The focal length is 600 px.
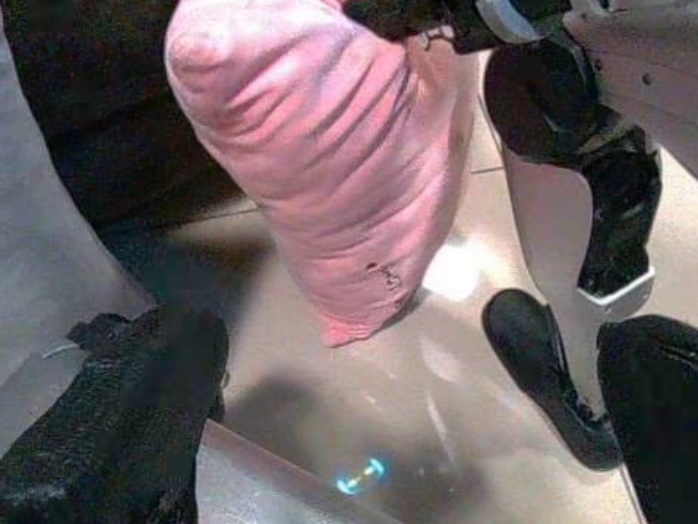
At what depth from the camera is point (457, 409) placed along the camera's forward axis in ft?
2.042

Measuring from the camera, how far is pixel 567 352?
54.1cm

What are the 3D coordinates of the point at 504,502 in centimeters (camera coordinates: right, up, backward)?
(15.6, -24.3, -57.8)

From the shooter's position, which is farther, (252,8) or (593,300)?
(593,300)

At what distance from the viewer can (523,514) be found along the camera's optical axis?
0.572 m

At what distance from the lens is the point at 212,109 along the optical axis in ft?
1.060

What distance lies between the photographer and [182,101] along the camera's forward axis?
0.325 metres

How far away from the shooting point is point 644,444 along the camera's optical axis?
0.088 metres

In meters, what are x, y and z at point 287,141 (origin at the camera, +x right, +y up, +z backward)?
(-0.035, 0.069, -0.350)

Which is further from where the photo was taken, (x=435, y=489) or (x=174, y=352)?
(x=435, y=489)

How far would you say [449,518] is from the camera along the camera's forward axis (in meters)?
0.571

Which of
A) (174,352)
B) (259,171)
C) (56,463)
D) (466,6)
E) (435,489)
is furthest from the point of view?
(435,489)

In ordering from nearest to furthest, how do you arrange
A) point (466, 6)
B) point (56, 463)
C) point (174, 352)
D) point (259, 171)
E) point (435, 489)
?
point (56, 463) < point (174, 352) < point (466, 6) < point (259, 171) < point (435, 489)

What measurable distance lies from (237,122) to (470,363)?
413 millimetres

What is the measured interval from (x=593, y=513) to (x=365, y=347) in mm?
286

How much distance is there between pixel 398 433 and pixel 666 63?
1.497 feet

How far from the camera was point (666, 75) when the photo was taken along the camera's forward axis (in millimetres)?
249

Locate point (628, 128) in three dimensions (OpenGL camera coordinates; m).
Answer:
(0.156, 0.074, -0.331)

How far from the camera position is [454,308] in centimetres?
67.2

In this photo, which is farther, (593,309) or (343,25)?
(593,309)

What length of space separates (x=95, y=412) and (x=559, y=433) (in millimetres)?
619

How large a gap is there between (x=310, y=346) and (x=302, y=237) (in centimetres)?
22.1
